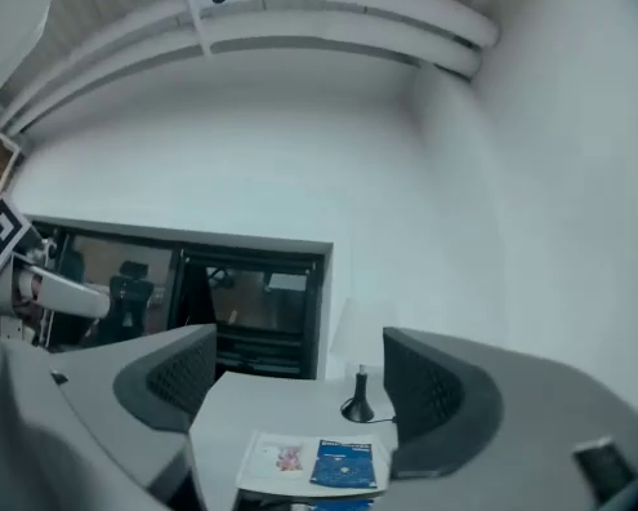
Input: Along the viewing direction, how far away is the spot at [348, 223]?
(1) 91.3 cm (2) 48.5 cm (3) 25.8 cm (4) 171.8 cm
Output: 1
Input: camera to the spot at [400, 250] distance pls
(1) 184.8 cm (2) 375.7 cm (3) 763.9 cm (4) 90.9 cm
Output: 4
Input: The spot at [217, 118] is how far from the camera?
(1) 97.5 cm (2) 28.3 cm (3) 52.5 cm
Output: 1
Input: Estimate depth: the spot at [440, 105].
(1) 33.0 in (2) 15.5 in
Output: 1
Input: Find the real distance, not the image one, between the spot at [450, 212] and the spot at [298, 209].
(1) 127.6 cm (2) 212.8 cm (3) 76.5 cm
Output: 3
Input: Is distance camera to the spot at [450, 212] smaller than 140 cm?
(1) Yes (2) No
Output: 1
